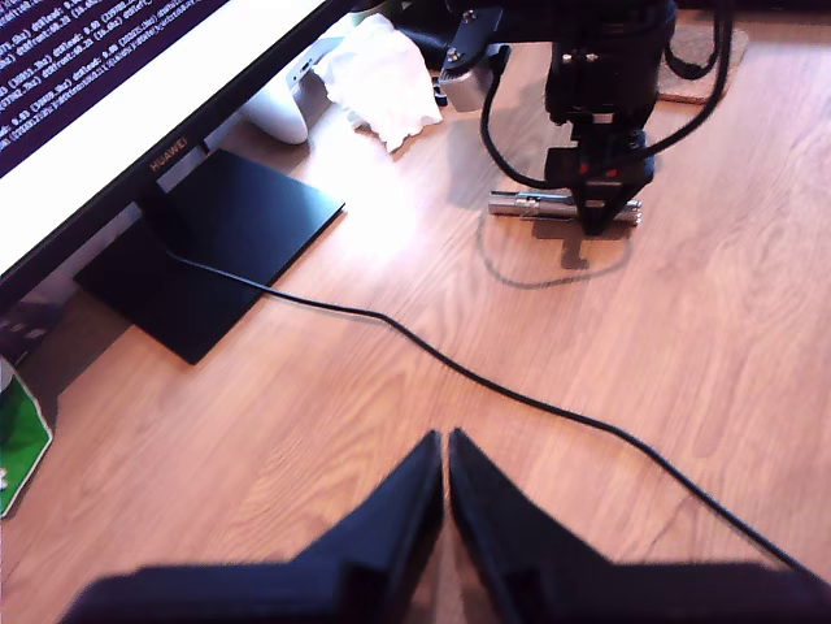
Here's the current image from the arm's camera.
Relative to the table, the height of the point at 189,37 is 162 millimeters.
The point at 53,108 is 178 millimeters above the table.
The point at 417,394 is 0 millimeters above the table.
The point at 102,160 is 139 millimeters above the table.
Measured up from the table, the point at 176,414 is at 0 millimeters.
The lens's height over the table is 332 millimeters.
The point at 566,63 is 135 millimeters above the table.
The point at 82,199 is 128 millimeters above the table.
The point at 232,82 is 123 millimeters above the table.
